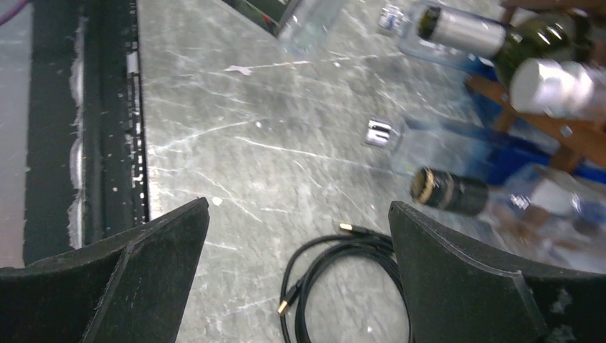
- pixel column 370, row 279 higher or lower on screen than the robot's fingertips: lower
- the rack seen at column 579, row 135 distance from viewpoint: 9.5 inches
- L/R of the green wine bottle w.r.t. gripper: right
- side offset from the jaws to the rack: 8.6 inches right
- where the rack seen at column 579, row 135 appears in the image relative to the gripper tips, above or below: above
